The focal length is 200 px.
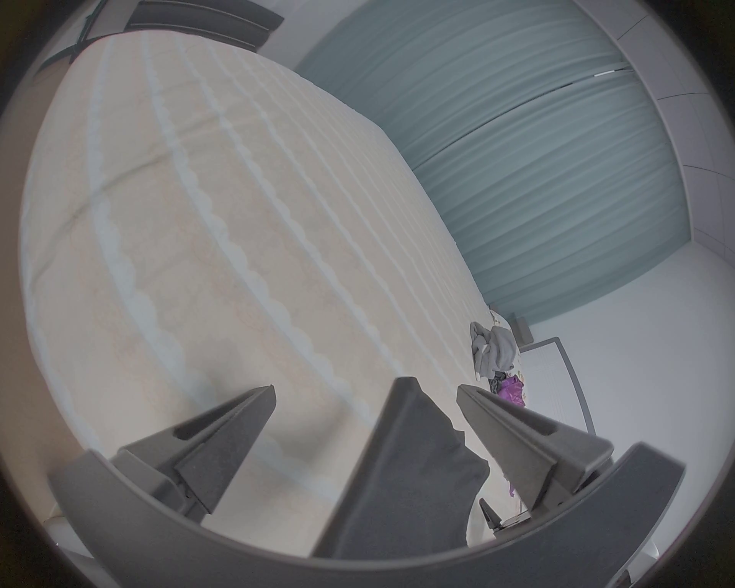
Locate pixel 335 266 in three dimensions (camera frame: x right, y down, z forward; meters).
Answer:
(-0.035, -0.032, 0.222)

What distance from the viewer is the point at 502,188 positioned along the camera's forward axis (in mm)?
1170

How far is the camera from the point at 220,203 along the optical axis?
0.14 meters

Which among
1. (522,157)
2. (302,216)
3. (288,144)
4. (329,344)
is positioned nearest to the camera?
(329,344)

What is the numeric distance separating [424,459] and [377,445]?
85 millimetres

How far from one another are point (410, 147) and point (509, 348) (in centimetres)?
148.8

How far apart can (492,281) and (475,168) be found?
91.1cm

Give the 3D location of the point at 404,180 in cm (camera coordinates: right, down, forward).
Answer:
(16.2, -48.7, 76.7)

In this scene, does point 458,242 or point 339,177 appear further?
point 458,242

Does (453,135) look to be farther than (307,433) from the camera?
Yes

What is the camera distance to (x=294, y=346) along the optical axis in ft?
0.49

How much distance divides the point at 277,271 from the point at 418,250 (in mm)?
377

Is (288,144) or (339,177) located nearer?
(288,144)

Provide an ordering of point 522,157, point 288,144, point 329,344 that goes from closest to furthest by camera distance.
point 329,344 → point 288,144 → point 522,157

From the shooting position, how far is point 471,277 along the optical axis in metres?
1.16

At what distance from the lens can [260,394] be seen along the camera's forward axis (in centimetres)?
8.9

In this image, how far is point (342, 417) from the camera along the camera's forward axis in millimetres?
153

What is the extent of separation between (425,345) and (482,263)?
4.901 ft

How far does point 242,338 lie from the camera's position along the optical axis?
120mm

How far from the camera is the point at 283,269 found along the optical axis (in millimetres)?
167

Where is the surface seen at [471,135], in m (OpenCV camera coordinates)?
(0.744, -1.137, 1.077)

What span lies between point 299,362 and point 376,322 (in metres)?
0.11

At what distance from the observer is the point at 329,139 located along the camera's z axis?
34.8 centimetres
